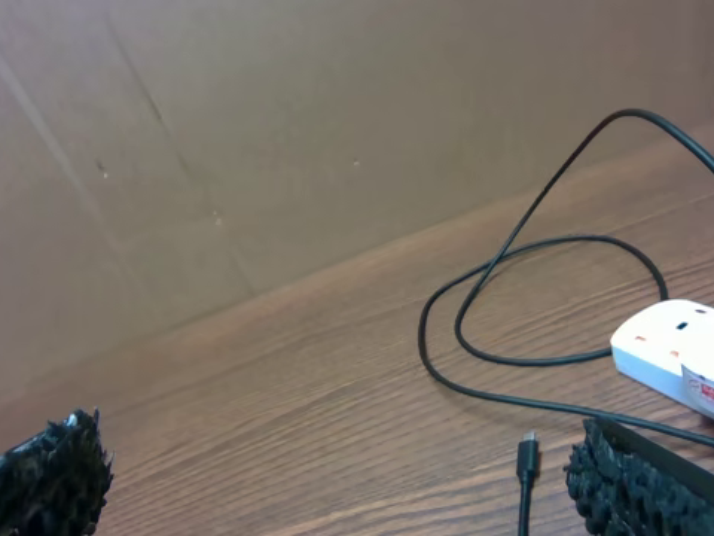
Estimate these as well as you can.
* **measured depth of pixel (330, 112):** 57.5 centimeters.
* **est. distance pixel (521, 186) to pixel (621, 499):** 57.9 centimeters.
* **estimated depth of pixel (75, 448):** 8.3 centimeters.
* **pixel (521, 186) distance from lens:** 62.0 centimeters.
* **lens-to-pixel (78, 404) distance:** 59.2 centimeters.
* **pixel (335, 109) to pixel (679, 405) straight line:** 45.1 centimeters.
